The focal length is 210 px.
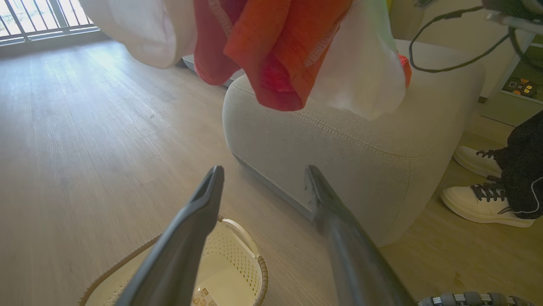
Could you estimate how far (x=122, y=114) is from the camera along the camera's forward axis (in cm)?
108.1

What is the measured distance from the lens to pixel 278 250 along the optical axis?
554 millimetres

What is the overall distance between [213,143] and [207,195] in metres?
0.859

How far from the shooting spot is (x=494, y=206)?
0.614m

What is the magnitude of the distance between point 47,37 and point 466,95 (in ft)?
11.600

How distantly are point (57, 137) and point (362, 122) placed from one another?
125.8cm

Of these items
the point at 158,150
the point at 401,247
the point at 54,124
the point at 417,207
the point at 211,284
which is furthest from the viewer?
the point at 54,124

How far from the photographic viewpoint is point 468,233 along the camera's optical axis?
2.002ft

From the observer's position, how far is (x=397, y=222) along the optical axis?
39.1 cm

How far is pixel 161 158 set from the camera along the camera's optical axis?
2.711 feet

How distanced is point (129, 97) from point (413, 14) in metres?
1.694

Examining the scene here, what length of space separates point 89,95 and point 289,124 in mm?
1422

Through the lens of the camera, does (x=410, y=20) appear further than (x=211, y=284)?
Yes

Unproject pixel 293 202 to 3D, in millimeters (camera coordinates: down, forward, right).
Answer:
(159, 584, 67)

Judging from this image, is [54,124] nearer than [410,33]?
Yes

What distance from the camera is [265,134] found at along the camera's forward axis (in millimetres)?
529

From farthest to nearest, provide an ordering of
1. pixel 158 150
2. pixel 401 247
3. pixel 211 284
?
pixel 158 150 > pixel 401 247 > pixel 211 284

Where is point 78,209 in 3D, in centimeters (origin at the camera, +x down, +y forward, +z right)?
(19.7, 62.3, -59.5)

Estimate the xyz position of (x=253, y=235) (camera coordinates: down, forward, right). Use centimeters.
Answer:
(25.3, 58.5, -4.8)

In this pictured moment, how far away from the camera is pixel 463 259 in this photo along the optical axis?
0.544 metres

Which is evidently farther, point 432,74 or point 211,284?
point 432,74

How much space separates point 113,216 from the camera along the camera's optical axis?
2.015 feet

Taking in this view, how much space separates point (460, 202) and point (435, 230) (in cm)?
15.0
